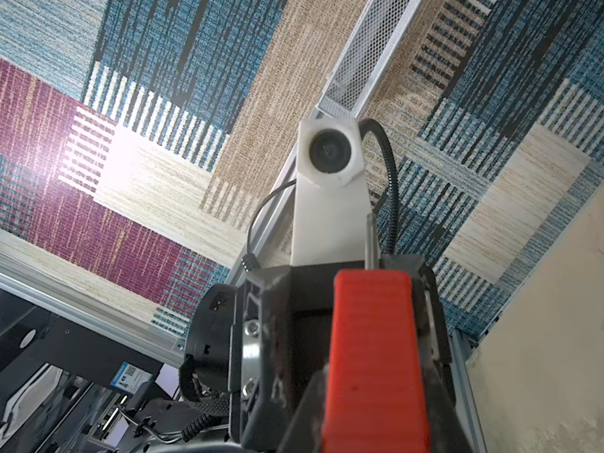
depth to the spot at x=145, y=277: 0.753 m.
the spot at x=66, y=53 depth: 0.603 m.
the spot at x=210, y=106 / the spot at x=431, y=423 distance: 0.584 m.
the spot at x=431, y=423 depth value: 0.075 m.
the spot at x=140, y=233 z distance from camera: 0.716 m.
